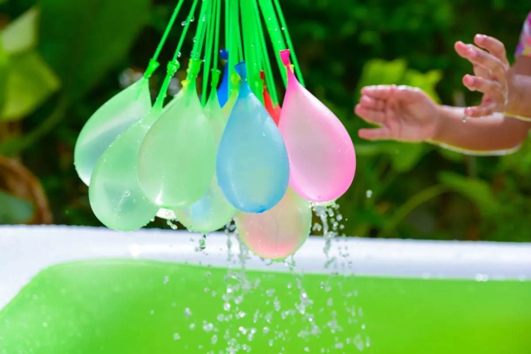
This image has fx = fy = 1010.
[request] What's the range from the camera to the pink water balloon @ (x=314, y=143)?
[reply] ~67.5 centimetres
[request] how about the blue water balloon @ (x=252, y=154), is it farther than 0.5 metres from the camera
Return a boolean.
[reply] True
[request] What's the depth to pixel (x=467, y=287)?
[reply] ~98.2 centimetres
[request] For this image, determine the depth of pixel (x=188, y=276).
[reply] ~97.5 centimetres
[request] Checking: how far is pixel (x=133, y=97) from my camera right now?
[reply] ~72.2 centimetres
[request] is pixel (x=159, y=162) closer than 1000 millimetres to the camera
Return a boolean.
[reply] True
